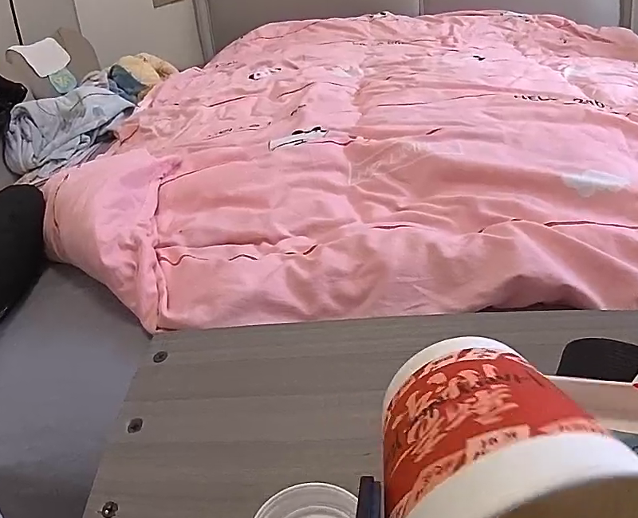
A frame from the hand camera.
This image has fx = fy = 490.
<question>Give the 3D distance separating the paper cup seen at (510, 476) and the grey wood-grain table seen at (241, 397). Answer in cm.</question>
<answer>14.6cm</answer>
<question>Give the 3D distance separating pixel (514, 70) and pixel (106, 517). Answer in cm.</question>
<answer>117.1cm</answer>
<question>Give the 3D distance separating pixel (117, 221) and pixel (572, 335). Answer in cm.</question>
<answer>49.0cm</answer>
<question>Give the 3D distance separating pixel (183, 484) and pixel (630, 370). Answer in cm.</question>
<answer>17.4cm</answer>
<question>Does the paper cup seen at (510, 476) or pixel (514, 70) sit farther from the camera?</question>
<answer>Pixel (514, 70)</answer>
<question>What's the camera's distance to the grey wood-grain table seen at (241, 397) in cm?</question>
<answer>20.1cm</answer>
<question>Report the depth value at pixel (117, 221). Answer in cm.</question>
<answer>53.6cm</answer>
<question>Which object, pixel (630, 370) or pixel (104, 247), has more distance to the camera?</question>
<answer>Pixel (104, 247)</answer>
